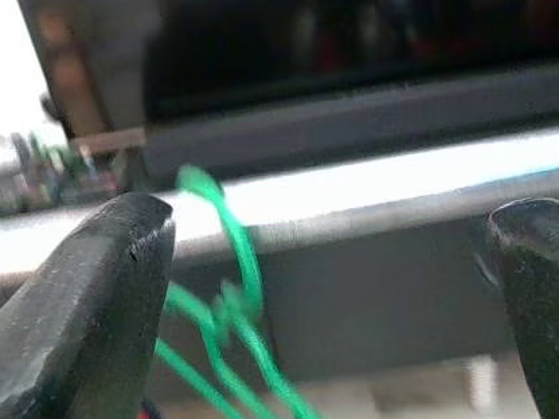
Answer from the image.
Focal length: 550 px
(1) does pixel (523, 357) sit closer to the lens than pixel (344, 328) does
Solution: yes
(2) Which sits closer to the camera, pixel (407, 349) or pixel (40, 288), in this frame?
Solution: It's pixel (40, 288).
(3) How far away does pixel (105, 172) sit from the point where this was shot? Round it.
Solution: It's 0.95 meters away.
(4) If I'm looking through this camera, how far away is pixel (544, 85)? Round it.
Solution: The camera is 0.84 meters from pixel (544, 85).
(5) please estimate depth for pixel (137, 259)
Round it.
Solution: Depth: 0.08 meters.
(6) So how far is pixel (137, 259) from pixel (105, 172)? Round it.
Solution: Around 0.92 meters.
